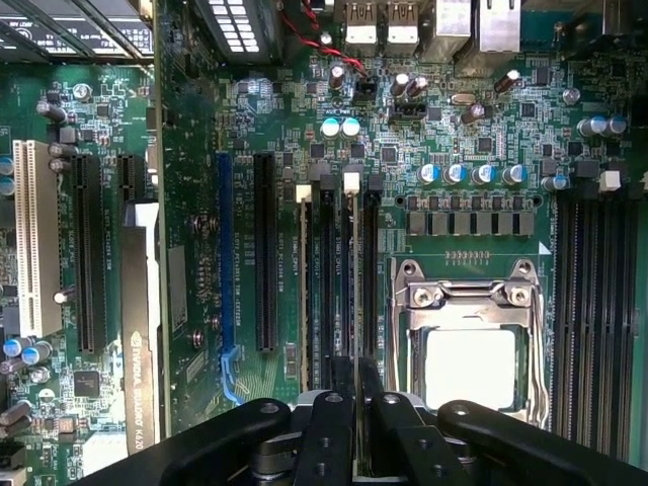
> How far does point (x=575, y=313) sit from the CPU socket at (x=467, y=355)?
Just about 5.9 cm.
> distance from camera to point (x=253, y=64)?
Its depth is about 18.3 cm.
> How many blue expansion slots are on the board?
There is one blue expansion slot.
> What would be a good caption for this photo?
A black robot gripper reaches over a green computer motherboard.
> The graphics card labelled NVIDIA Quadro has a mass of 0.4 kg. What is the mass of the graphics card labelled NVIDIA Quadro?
0.4 kg
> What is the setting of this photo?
The inside of a computer
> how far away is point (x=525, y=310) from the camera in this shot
Looks like 18.8 cm.
